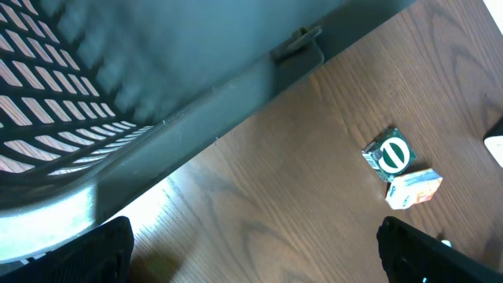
Q: What's the forward offset of the dark green Zam-Buk box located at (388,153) from the fingertips along the tool axis? (Unit: centimetres) Leave out the unit.
A: 27.9
Q: Looking at the image, does the dark green Zam-Buk box sit to the right of the end effector?
A: Yes
